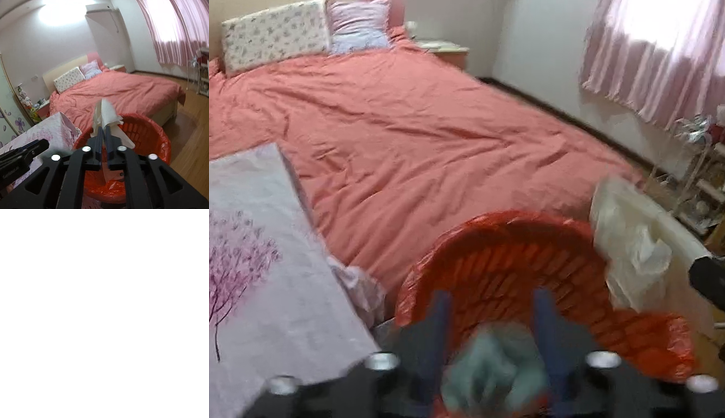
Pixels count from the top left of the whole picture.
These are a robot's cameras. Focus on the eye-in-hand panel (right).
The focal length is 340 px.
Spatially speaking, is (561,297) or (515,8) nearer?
(561,297)

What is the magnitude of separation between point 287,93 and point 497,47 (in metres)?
2.277

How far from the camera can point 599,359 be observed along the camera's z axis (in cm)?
7.5

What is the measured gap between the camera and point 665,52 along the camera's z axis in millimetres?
1760

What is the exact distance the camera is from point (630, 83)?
6.770ft

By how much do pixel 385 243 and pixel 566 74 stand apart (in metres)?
2.424

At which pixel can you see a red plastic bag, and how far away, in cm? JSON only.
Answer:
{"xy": [523, 265], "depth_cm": 39.1}

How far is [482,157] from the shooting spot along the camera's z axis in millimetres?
968

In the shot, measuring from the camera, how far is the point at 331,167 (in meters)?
0.823

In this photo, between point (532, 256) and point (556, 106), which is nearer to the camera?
point (532, 256)

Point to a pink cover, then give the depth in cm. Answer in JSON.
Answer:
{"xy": [397, 135], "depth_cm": 102.8}

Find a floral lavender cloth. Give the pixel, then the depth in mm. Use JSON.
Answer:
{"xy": [224, 255], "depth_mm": 249}

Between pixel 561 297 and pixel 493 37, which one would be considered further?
pixel 493 37

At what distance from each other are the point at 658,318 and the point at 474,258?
0.205m

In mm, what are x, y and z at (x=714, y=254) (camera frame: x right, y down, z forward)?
(1355, 245, 1454)

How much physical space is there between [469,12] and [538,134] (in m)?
1.984

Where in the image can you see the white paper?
(631, 238)

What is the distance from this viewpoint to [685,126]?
1.608 m

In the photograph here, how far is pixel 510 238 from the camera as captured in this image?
0.364 m

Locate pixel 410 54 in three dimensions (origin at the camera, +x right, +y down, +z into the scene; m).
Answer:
(-0.350, -0.932, 1.847)

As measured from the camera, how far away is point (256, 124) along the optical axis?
3.222ft

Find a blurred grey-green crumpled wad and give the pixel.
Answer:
(496,370)
